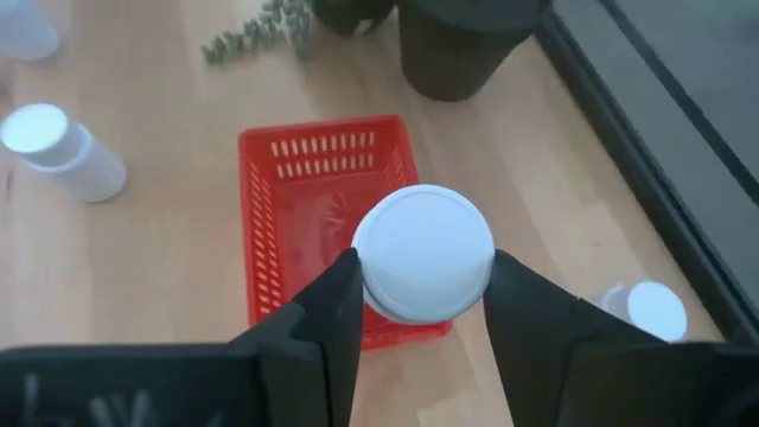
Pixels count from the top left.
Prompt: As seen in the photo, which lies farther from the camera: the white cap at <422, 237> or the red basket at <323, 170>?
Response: the red basket

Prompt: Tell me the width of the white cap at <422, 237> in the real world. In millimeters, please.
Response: ~34 millimeters

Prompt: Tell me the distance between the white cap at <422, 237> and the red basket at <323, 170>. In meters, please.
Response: ~0.212 meters

